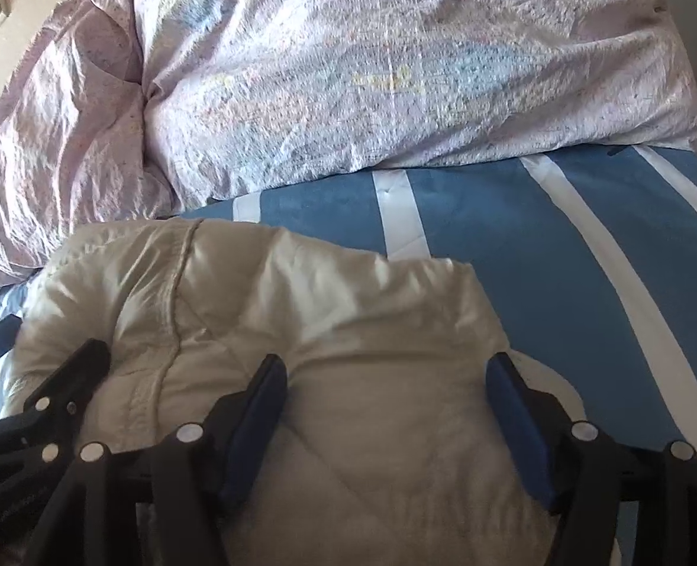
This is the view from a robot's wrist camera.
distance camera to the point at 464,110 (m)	0.242
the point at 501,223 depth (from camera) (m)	0.234
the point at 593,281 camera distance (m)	0.182
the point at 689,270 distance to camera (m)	0.160
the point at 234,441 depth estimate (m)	0.076
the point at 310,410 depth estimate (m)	0.109
